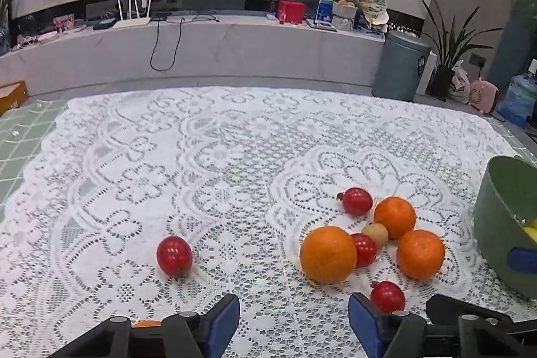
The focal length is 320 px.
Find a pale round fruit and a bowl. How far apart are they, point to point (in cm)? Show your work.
Pale round fruit: pixel (375, 231), depth ≈ 29.3 cm
Bowl: pixel (515, 191), depth ≈ 36.4 cm
Gap in the image plane ≈ 23.9 cm
Depth gap = 36.4 − 29.3 = 7.1 cm
Straight-line distance = √(gap in the image plane² + depth gap²) = √(23.9² + 7.1²) = 24.9 cm
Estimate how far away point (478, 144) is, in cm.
54.3
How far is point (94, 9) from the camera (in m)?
1.246
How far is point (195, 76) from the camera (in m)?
1.523
